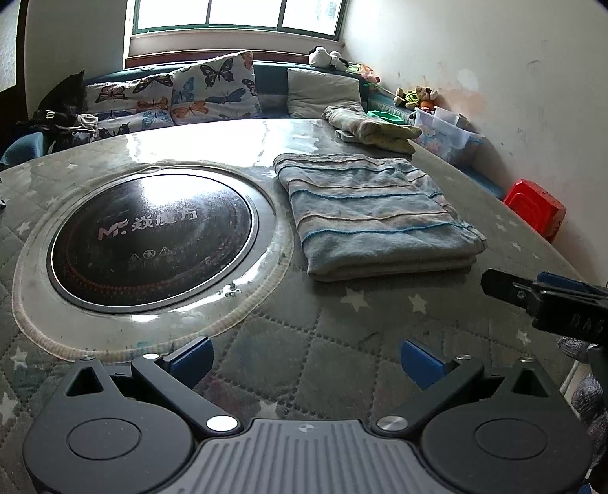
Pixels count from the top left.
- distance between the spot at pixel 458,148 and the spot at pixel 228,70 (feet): 5.0
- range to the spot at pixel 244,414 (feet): 0.5
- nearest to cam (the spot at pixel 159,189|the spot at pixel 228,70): spot at pixel 159,189
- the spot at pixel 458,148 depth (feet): 4.9
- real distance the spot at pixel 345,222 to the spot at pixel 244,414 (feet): 0.6
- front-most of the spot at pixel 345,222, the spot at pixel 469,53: spot at pixel 345,222
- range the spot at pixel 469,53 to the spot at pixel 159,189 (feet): 6.9
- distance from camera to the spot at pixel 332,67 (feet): 6.6
